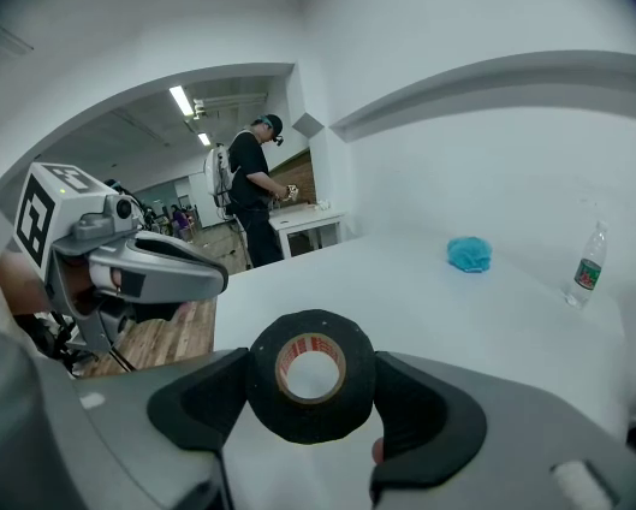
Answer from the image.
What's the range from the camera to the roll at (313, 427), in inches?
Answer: approximately 3.0in
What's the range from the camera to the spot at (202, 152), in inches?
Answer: approximately 185.4in
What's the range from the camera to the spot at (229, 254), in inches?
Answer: approximately 125.4in
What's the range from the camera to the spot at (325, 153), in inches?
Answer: approximately 60.3in
